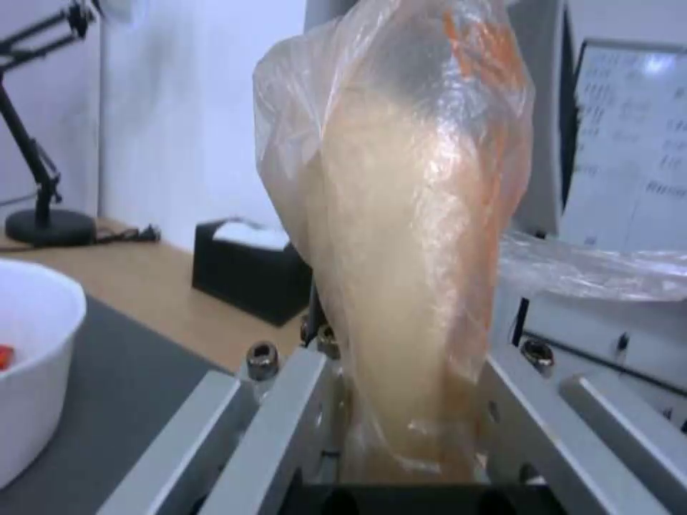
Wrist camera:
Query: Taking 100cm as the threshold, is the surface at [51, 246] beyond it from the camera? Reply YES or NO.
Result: NO
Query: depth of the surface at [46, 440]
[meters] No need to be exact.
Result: 0.33m
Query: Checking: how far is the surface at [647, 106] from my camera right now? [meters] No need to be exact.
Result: 2.18m
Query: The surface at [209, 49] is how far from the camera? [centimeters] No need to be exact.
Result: 75cm
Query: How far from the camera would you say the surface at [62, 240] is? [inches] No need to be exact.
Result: 28in
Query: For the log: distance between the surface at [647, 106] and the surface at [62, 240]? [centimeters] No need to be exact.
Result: 298cm
